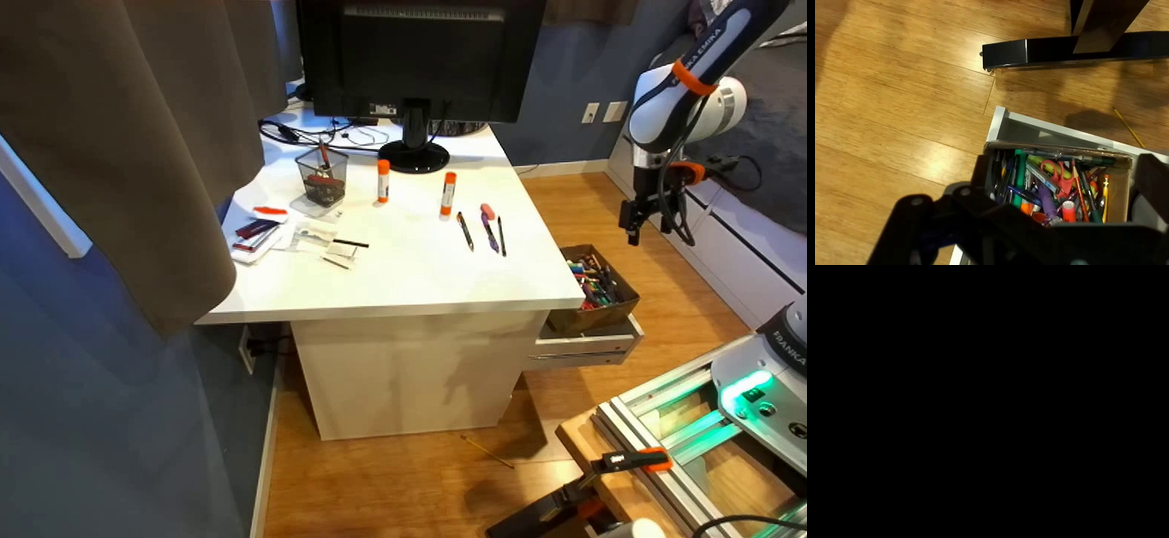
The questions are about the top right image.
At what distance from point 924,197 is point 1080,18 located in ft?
2.005

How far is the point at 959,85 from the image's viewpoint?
97.7 cm

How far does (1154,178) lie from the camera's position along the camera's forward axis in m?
0.133

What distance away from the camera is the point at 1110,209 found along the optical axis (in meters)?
0.379

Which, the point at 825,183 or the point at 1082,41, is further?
the point at 825,183

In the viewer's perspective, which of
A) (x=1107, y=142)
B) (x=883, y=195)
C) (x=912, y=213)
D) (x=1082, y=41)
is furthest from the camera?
(x=883, y=195)

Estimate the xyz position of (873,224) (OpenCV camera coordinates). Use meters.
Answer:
(-0.419, 0.330, 1.000)

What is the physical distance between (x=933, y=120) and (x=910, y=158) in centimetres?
15.7

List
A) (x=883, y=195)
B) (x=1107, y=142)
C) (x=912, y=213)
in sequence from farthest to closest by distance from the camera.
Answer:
(x=883, y=195)
(x=1107, y=142)
(x=912, y=213)

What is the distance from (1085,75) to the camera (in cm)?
89.8

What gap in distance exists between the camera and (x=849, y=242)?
1.011 meters

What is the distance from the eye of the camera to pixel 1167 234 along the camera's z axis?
7.6cm

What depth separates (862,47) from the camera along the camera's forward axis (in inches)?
40.95

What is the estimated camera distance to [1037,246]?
7.6 cm

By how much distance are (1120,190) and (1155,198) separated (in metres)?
0.246

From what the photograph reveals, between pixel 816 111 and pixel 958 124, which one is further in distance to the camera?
pixel 816 111

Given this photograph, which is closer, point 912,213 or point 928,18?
point 912,213

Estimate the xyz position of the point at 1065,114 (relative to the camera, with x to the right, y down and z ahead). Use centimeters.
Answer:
(25.0, -6.1, 90.4)

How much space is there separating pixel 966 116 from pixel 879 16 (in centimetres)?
49.3

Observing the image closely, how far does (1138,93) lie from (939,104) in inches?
26.70

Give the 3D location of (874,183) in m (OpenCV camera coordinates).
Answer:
(-0.421, 0.184, 1.008)

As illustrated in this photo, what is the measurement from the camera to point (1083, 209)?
0.391 meters
